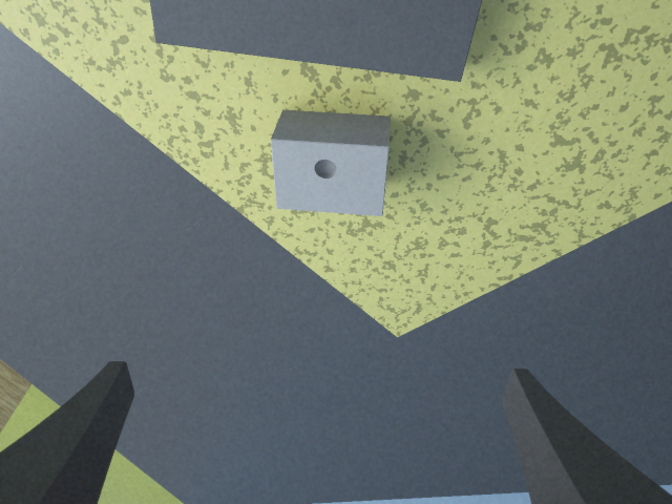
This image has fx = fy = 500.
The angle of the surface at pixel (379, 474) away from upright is 90 degrees.
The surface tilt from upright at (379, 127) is 0 degrees.
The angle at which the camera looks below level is 48 degrees.
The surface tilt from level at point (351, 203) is 0 degrees.
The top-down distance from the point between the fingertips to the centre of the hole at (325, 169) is 0.052 metres.
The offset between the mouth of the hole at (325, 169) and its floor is 0.005 metres.
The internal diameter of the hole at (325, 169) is 0.013 metres.
